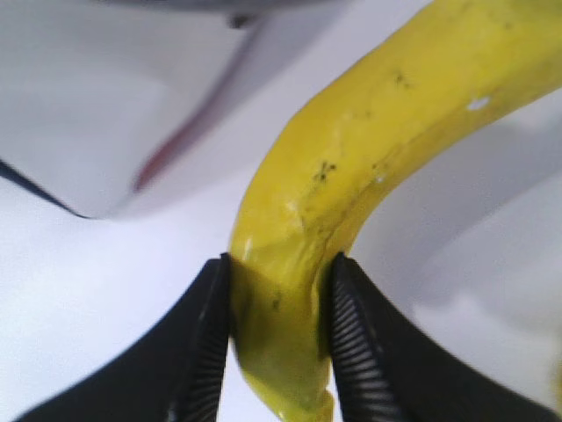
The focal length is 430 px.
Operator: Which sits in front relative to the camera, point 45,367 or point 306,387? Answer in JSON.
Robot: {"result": "point 306,387"}
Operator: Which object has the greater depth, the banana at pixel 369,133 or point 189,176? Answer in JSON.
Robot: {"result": "point 189,176"}
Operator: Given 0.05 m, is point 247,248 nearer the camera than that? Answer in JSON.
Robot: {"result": false}
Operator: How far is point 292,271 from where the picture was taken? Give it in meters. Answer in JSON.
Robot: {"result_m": 0.103}
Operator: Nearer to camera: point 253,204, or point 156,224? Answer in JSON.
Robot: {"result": "point 253,204"}
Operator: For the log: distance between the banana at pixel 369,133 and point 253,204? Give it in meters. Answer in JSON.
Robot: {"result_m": 0.033}
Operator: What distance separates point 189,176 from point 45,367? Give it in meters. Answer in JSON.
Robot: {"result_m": 0.108}
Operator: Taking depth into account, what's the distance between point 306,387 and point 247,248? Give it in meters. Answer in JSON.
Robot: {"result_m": 0.040}
